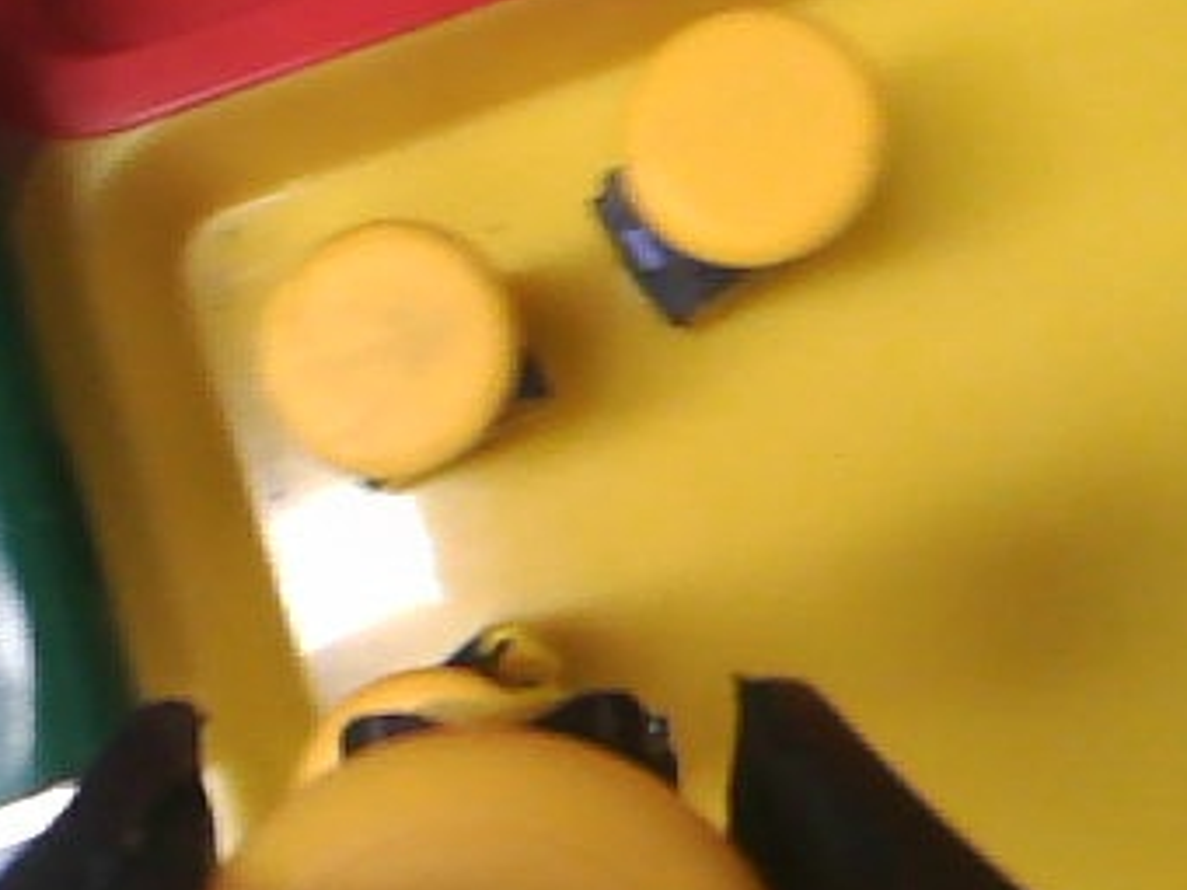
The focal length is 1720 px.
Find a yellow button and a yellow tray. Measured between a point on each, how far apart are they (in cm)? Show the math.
Yellow button: pixel (755, 120), depth ≈ 25.1 cm
Yellow tray: pixel (1150, 469), depth ≈ 31.5 cm
Offset across the image ≈ 9.9 cm
Depth offset = 31.5 - 25.1 = 6.4 cm
Total distance = sqrt(offset across the image^2 + depth offset^2) = sqrt(9.9^2 + 6.4^2) = 11.8 cm
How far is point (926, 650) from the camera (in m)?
0.314
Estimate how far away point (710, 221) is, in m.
0.250
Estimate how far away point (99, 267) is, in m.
0.305
